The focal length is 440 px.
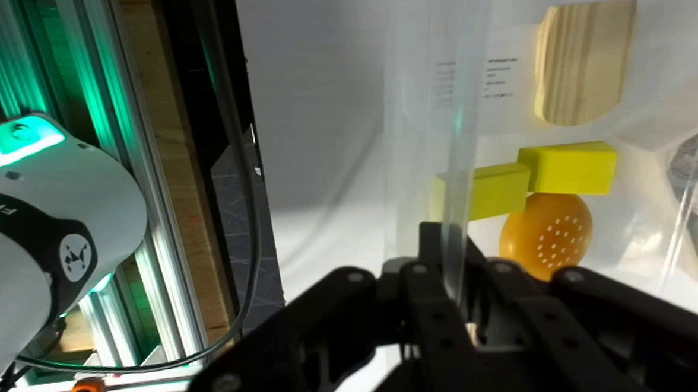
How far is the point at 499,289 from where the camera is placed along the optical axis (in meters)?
0.11

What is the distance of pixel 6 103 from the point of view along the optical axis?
1.331 feet

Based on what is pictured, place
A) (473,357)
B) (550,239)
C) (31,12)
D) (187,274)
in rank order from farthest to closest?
(187,274)
(31,12)
(550,239)
(473,357)

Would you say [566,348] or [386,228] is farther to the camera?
[386,228]

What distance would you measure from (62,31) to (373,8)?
0.971 ft

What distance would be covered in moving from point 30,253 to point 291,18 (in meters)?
0.24

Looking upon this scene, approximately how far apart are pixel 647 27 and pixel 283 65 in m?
0.26

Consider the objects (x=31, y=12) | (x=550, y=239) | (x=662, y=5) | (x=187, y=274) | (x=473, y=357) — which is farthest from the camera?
(x=187, y=274)

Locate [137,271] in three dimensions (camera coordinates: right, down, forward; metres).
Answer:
(-0.239, 0.085, 0.500)

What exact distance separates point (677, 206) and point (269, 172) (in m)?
0.32

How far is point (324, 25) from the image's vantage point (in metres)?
0.30

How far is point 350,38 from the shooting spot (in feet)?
1.01

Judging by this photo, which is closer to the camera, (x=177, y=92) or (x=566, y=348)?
(x=566, y=348)

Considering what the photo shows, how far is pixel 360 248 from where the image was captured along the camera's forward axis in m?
0.37

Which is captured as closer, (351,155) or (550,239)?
(550,239)

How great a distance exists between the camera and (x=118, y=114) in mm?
415

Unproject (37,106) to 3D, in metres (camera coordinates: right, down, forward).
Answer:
(-0.285, -0.082, 0.410)

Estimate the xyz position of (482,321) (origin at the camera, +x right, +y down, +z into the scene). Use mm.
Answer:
(40, 37, 128)

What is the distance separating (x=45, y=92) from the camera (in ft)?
1.35

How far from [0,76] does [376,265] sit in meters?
0.37

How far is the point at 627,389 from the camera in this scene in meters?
0.07

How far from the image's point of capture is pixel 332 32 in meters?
0.30

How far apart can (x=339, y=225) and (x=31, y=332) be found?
232 millimetres
